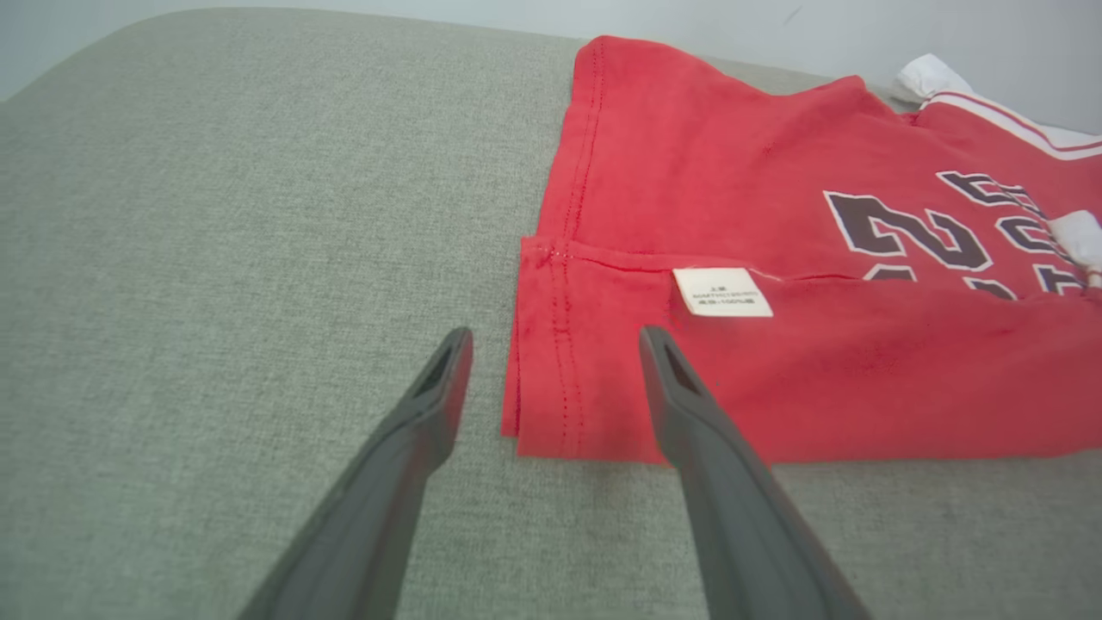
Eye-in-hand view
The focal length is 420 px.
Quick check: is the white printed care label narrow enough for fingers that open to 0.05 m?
yes
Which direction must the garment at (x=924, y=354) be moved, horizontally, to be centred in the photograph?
left
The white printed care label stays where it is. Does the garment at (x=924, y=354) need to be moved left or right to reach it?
left
